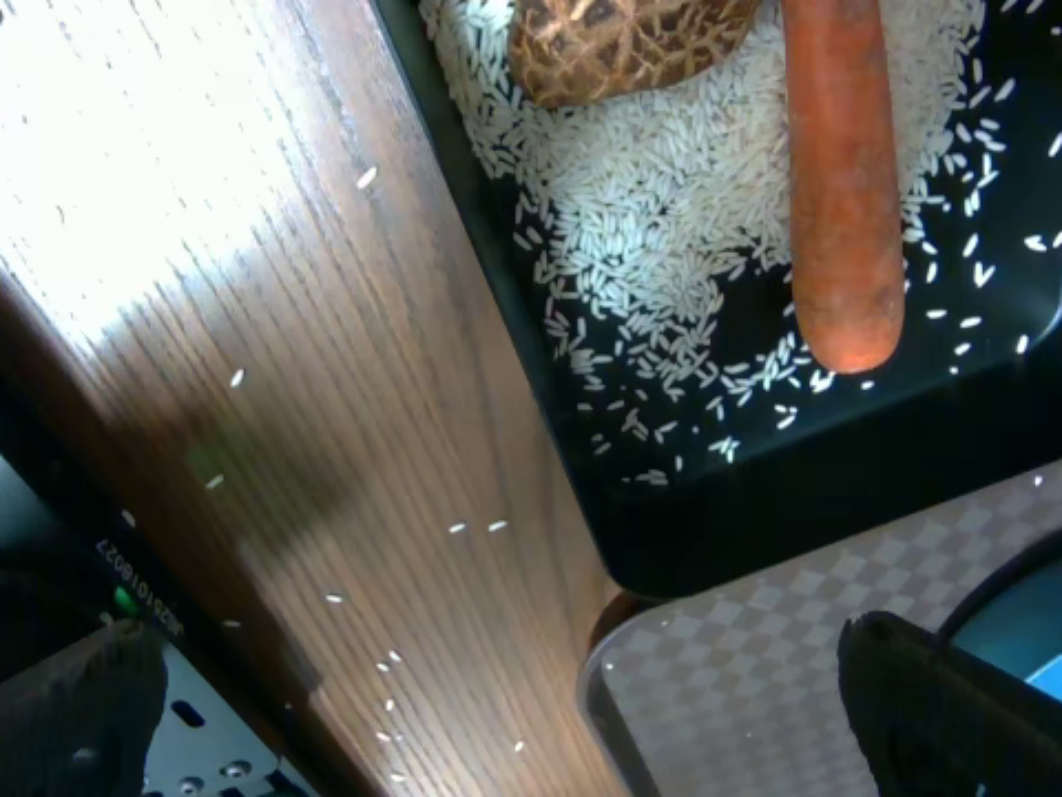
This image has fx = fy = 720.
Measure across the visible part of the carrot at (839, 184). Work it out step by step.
True size: about 2.4 cm
Opposite edges: (794, 186), (895, 183)
Size in pixels = sqrt((895 - 794)^2 + (186 - 183)^2) = 101 px
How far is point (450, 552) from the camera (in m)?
0.26
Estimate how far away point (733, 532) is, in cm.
23.8
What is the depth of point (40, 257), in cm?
19.0
